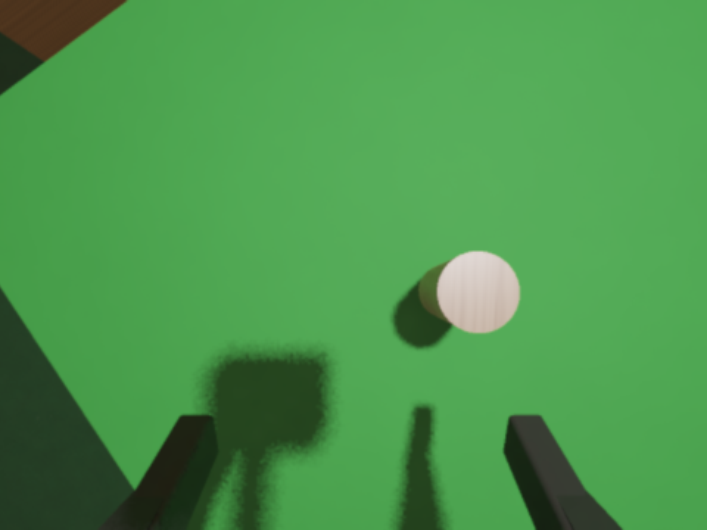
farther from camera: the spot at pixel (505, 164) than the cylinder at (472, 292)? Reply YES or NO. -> YES
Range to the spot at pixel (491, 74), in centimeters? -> 20.9
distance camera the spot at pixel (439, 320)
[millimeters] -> 204
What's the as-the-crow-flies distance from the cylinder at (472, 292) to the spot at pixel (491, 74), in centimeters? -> 13.6
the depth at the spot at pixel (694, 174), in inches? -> 7.8
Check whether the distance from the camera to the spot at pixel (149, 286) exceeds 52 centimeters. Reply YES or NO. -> NO
